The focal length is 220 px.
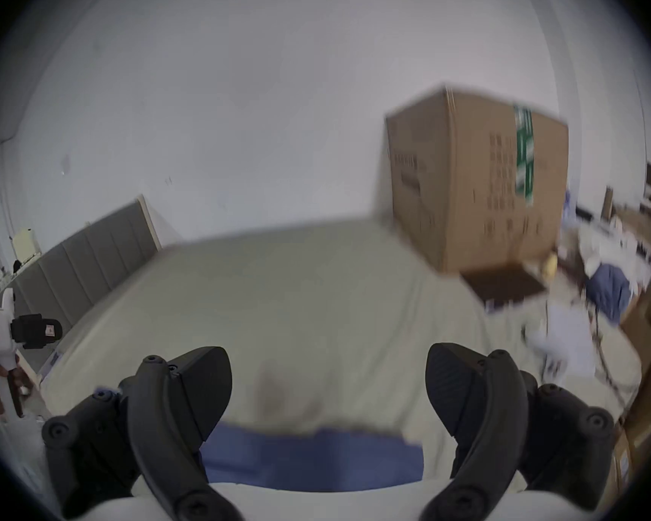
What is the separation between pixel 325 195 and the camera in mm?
1073

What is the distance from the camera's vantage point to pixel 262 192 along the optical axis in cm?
106.3

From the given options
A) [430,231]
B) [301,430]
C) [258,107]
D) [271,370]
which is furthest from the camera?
[258,107]

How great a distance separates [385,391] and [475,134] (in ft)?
1.94

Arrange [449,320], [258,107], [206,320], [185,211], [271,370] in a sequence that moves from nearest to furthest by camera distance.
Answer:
[271,370] < [449,320] < [206,320] < [258,107] < [185,211]

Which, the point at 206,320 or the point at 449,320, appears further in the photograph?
the point at 206,320

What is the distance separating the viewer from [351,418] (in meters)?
0.29

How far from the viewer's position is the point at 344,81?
0.79 meters

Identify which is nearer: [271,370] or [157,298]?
[271,370]

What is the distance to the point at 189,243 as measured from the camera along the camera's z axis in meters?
1.16

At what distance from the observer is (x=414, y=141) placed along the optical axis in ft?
2.03

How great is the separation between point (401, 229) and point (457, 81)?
0.89 meters

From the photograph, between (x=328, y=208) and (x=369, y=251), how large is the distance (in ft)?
1.44

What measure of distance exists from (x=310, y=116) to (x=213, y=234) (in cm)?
85.5

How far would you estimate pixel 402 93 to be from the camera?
0.80m

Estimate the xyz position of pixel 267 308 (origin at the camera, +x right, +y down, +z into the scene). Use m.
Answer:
(-0.155, 0.130, 0.560)

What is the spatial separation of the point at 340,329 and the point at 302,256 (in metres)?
0.39

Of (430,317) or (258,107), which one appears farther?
(258,107)

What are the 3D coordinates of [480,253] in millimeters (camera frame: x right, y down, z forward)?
(458, -17, 529)

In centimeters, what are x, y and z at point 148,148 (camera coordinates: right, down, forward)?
(-108.0, -66.4, 89.2)

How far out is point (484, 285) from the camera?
50.1cm

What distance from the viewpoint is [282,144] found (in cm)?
94.5

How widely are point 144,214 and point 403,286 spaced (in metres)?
1.51
